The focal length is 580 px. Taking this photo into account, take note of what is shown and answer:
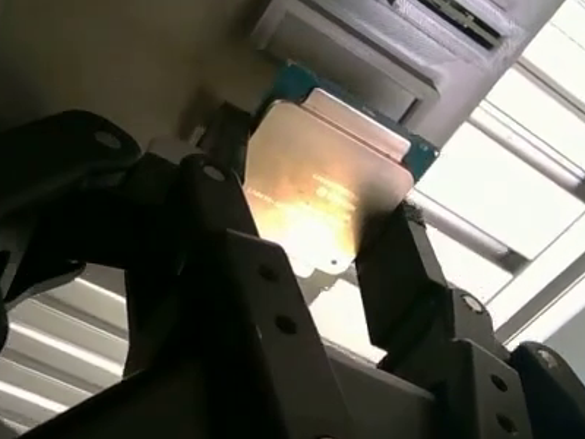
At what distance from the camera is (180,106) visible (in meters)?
0.186

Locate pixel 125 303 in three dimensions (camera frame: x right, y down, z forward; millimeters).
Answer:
(-69, 35, 240)

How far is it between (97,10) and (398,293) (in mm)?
120

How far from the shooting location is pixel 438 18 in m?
0.151

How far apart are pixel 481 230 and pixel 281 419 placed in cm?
17.6

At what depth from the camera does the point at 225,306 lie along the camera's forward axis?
8.0cm

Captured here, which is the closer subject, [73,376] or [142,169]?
[142,169]

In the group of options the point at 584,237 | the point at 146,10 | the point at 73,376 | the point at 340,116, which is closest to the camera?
the point at 340,116

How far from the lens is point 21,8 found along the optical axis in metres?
0.169

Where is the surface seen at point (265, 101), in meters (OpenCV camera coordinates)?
(-0.006, -0.027, 0.133)

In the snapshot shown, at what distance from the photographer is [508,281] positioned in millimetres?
237

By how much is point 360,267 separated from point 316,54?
0.063 m

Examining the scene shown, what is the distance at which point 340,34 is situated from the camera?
6.48 inches

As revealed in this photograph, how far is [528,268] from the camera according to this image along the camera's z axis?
232 millimetres

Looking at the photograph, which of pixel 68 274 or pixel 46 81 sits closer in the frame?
pixel 68 274

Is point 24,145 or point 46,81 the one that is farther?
point 46,81

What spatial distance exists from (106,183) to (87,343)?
167 mm

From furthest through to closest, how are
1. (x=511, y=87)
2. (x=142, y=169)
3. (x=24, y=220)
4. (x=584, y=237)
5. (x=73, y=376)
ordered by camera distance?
(x=73, y=376) > (x=584, y=237) > (x=511, y=87) > (x=142, y=169) > (x=24, y=220)

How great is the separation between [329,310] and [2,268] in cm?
16.9

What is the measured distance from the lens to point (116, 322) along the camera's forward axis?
24.7 centimetres

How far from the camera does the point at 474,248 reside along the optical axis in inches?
8.98

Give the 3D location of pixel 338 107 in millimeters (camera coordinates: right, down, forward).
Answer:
(11, -26, 135)

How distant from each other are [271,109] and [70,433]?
88 mm
